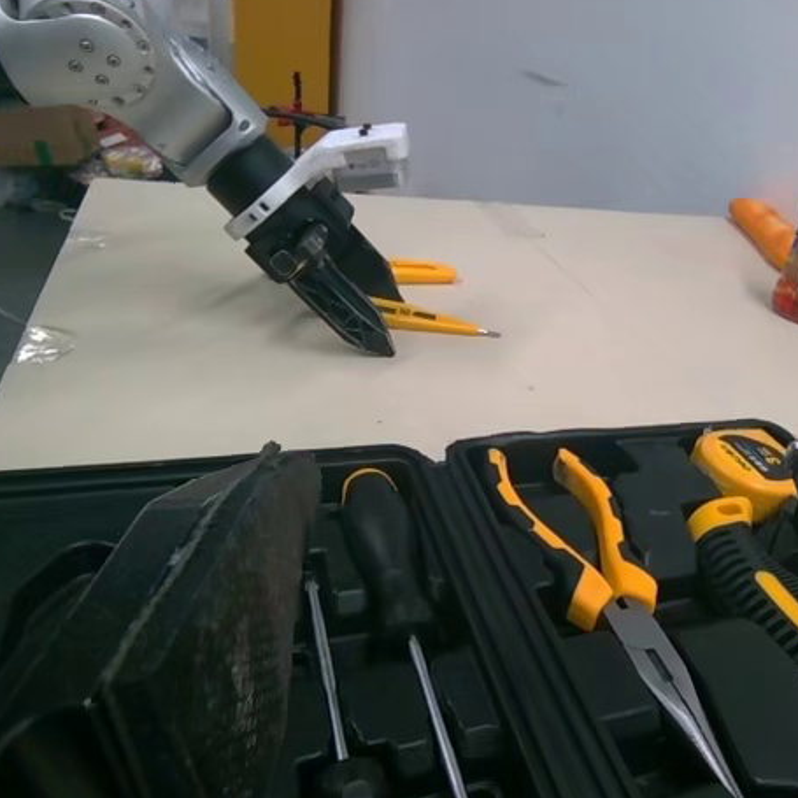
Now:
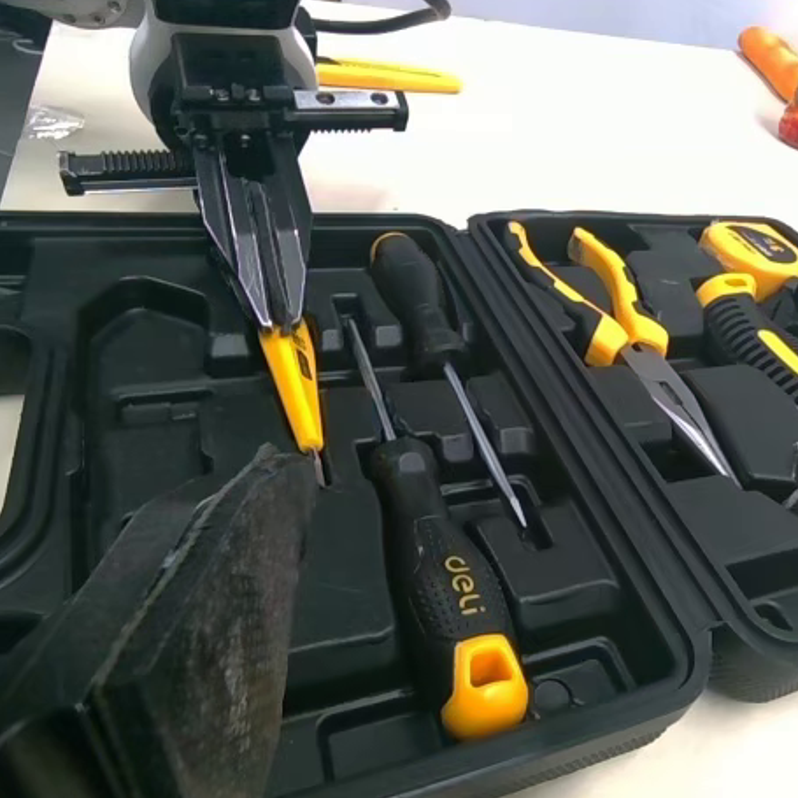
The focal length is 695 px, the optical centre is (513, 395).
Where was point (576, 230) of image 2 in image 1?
[560, 451]
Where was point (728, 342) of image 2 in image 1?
[724, 586]
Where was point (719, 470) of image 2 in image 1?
[717, 775]
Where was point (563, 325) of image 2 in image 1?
[542, 580]
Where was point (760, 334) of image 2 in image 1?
[757, 576]
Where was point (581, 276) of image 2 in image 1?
[564, 510]
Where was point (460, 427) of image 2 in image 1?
[421, 728]
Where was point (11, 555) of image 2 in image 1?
out of view
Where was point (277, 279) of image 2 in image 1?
hidden
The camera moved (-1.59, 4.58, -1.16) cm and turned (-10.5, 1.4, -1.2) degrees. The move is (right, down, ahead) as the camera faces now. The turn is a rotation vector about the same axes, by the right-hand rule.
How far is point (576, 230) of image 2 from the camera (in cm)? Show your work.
Match in image 1: (560, 451)
Lens distortion: small
Corrected for the turn = (560, 451) rotated by (10.5, -1.4, 1.2) degrees = (543, 324)
Shift in y = 324 - 230 = 94 px
Pixels from centre = 324 - 395 = -71 px
Depth = (focal length * move down - pixels from centre * move ahead) / shift = (695 * 4.58 - (-71) * (-1.16)) / 94 = (3183.1 - 82.36) / 94 = 3100.74 / 94 = 33.0 cm
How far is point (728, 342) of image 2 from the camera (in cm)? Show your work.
Match in image 1: (724, 586)
Lens distortion: small
Corrected for the turn = (724, 586) rotated by (10.5, -1.4, 1.2) degrees = (696, 457)
Shift in y = 457 - 342 = 115 px
Pixels from centre = 457 - 395 = 62 px
Depth = (focal length * move down - pixels from centre * move ahead) / shift = (695 * 4.58 - 62 * (-1.16)) / 115 = (3183.1 - (-71.92)) / 115 = 3255.02 / 115 = 28.3 cm
